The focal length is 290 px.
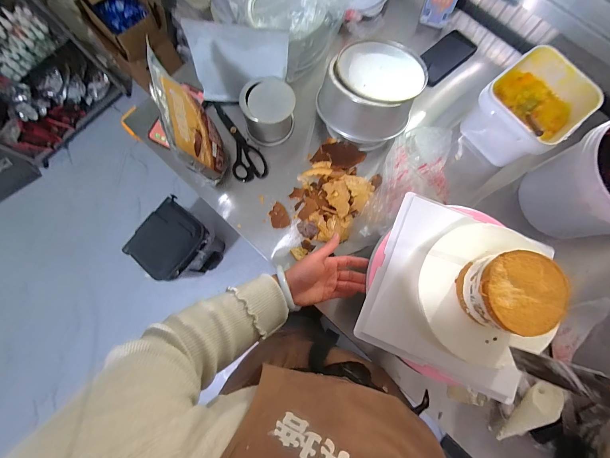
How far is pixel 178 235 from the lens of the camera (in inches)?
41.94

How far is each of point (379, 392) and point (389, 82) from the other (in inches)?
21.11

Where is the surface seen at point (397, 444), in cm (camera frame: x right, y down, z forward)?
(9.4, 21.8, 29.7)

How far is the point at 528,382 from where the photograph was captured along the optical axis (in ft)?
1.82

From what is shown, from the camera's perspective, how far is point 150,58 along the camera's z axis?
47.2 cm

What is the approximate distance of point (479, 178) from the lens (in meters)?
0.74

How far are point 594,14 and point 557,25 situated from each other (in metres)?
0.06

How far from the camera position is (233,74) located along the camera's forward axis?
64.5 cm

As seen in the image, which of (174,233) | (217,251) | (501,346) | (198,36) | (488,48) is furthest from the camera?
(217,251)

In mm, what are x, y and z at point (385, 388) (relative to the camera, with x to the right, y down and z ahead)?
(125, 248, 457)

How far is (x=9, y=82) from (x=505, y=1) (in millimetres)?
1697

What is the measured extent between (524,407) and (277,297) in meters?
0.51

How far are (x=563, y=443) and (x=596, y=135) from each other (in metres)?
0.57

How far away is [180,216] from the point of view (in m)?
1.07

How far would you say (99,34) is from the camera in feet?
3.64

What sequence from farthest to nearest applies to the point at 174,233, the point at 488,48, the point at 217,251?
1. the point at 217,251
2. the point at 174,233
3. the point at 488,48

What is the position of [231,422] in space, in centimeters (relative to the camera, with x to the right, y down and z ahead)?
(-6.7, 17.6, 26.7)

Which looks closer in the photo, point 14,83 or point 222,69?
point 222,69

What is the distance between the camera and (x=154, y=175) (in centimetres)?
147.2

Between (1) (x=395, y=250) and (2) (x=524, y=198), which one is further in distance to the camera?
(2) (x=524, y=198)

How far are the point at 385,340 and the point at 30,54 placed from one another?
157.0 centimetres

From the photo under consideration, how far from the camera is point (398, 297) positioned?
0.48m

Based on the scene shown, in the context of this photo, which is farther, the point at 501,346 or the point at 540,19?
the point at 540,19
